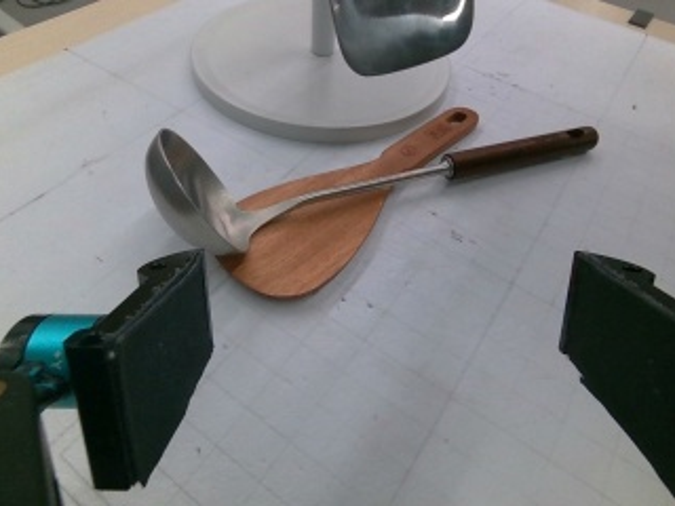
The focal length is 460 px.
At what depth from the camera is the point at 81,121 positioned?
1.025 ft

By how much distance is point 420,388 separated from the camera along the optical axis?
212 millimetres

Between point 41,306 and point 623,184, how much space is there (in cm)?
36.4

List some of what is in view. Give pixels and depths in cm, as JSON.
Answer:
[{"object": "wooden blade", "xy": [306, 239], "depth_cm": 25.4}, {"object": "ladle", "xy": [211, 199], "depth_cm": 24.7}]

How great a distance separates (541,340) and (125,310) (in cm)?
21.3

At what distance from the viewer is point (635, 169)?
12.82 inches

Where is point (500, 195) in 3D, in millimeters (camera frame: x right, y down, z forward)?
(107, -38, 298)

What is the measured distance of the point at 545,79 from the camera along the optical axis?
0.395 meters

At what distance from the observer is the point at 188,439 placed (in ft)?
0.627

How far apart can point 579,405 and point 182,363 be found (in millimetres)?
196

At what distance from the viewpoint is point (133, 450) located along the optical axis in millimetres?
69

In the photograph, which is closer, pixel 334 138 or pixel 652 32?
pixel 334 138

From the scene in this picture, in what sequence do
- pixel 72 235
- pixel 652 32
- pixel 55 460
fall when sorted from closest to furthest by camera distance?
1. pixel 55 460
2. pixel 72 235
3. pixel 652 32

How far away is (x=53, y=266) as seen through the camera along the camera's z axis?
239mm

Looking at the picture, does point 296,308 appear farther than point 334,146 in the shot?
No

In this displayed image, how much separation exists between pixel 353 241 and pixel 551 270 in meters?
0.115

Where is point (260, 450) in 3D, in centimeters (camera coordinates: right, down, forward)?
(-3.2, 8.2, 19.0)

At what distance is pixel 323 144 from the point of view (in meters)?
0.315
